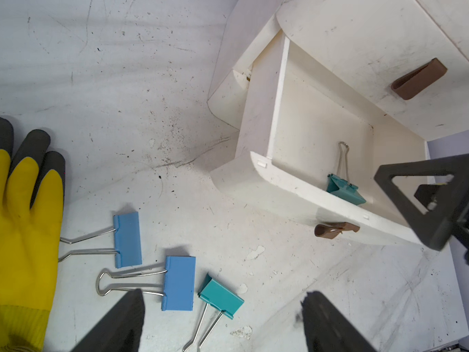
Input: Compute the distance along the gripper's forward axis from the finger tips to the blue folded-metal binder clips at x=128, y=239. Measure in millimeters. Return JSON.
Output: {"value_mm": 124}
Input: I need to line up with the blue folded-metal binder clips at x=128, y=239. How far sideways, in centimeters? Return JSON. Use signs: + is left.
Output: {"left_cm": 10.4}
